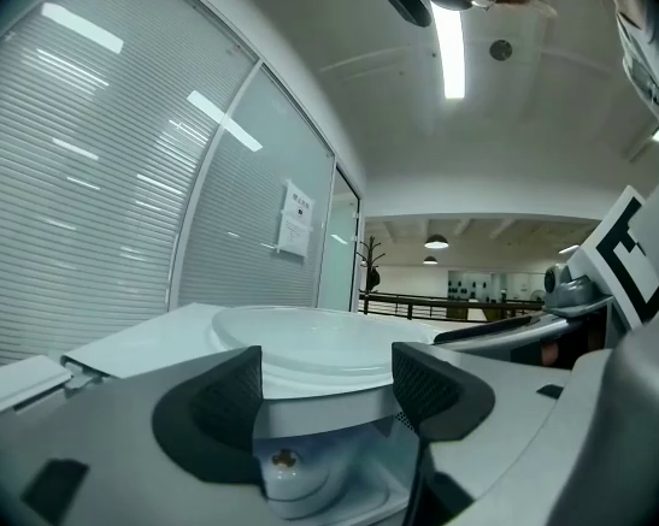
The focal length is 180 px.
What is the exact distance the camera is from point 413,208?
83.27 inches

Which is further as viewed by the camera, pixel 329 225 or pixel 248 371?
pixel 329 225

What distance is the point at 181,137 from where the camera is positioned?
501mm

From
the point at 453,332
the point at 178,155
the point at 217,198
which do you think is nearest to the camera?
the point at 453,332

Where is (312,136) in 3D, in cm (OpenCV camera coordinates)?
(-13.7, -102.5, 129.2)

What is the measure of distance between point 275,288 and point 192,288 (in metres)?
0.478

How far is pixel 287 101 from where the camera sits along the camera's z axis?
3.274ft

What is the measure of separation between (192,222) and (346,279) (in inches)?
65.56

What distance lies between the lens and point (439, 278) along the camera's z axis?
12.308ft

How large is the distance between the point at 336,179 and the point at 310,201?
64.1cm

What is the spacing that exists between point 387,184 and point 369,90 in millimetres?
1200

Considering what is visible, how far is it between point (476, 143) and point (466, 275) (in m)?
3.140

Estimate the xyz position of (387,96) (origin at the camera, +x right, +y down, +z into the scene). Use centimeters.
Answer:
(67.6, -193.8, 161.8)

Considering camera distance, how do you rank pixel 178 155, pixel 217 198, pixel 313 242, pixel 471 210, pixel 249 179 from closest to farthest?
pixel 178 155, pixel 217 198, pixel 249 179, pixel 313 242, pixel 471 210

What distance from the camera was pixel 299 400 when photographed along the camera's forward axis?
9.6 cm

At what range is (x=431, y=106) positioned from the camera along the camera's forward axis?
1609mm

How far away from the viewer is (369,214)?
236.4 cm

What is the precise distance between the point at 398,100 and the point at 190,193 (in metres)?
2.380

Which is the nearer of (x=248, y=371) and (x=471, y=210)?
(x=248, y=371)

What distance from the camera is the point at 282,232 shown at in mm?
1066

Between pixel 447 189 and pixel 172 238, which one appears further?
pixel 447 189

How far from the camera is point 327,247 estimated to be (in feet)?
5.083

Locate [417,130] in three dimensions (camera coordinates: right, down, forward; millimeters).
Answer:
(1188, -1786, 1986)
